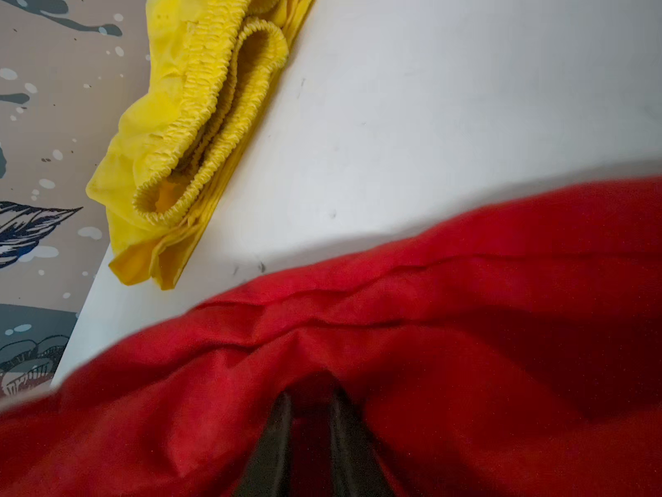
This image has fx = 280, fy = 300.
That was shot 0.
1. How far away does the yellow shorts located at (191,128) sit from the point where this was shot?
168 mm or so.
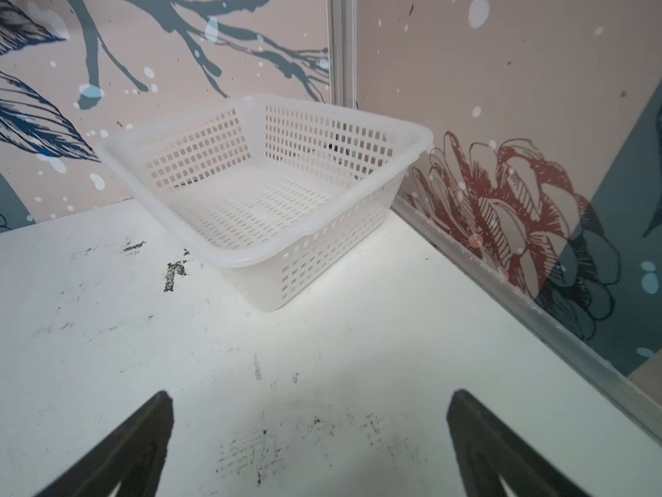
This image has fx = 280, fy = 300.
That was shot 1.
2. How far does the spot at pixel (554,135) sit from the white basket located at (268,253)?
Around 262 mm, point to point.
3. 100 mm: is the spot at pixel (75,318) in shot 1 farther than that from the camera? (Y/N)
Y
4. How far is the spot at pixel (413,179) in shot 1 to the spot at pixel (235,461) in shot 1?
Just about 400 mm.
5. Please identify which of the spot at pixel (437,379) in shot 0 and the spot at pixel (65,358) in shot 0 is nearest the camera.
Looks like the spot at pixel (437,379) in shot 0.
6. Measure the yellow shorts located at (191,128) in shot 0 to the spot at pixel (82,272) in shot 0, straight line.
My estimate is 373 mm.
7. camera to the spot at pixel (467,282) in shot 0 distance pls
Maybe 82 mm.
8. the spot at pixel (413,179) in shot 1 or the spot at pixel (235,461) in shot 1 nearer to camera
The spot at pixel (235,461) in shot 1 is closer.
